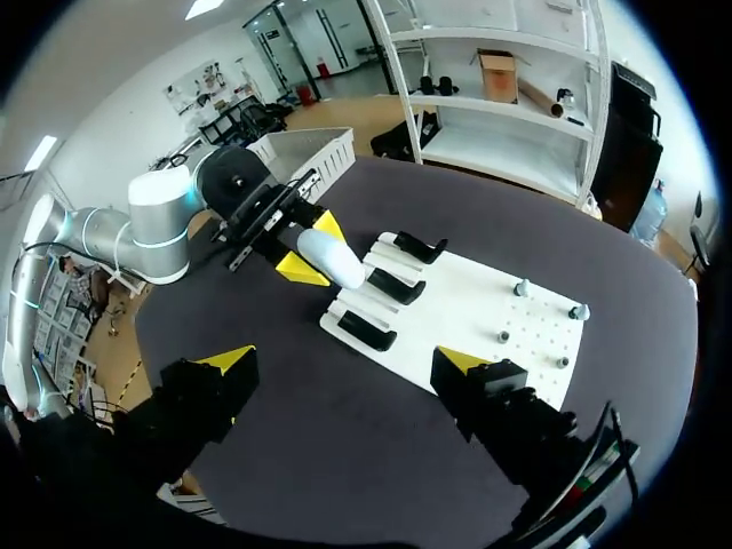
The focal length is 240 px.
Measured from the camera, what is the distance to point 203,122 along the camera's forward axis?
3152 mm

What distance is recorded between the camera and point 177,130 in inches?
114.60

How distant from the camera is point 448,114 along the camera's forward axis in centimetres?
151.1

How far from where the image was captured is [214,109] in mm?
3159

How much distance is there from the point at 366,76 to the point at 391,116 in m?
1.814

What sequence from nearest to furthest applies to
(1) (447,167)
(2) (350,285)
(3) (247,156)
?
(2) (350,285), (3) (247,156), (1) (447,167)

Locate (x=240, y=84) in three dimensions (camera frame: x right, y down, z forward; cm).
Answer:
(-207.4, -341.8, 319.0)

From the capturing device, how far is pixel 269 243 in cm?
22.1

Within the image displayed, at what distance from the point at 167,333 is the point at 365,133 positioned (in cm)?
239.4

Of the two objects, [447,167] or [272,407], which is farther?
[447,167]

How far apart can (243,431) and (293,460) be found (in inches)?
3.20

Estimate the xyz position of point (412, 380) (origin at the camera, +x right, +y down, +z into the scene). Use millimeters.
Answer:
(60, 114, 219)

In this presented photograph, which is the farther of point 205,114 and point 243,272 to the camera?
point 205,114

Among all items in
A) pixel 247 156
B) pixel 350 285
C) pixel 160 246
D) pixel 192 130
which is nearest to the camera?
pixel 350 285

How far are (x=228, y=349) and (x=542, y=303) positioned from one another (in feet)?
1.386

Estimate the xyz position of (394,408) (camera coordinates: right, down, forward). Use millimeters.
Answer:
(43, 144, 213)

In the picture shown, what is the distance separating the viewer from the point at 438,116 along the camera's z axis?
156.7 cm

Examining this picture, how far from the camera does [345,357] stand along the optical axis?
261mm

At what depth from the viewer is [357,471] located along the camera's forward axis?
0.593 ft

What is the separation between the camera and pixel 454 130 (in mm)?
1525

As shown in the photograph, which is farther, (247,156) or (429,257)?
(429,257)

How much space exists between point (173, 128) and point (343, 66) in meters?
3.115

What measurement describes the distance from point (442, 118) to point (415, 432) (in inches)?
80.54
